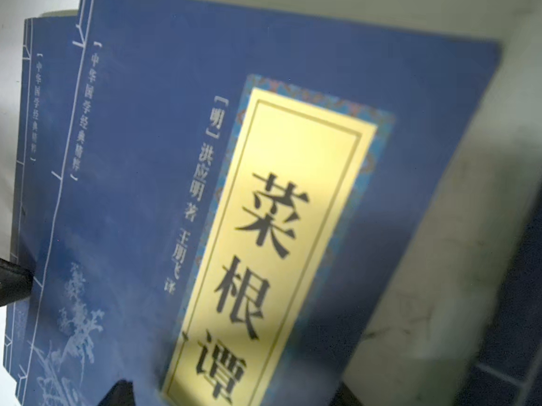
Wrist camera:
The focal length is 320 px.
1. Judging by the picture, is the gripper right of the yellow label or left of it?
Left.
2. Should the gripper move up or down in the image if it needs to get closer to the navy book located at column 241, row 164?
Up.
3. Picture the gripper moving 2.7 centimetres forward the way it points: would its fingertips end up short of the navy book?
No.
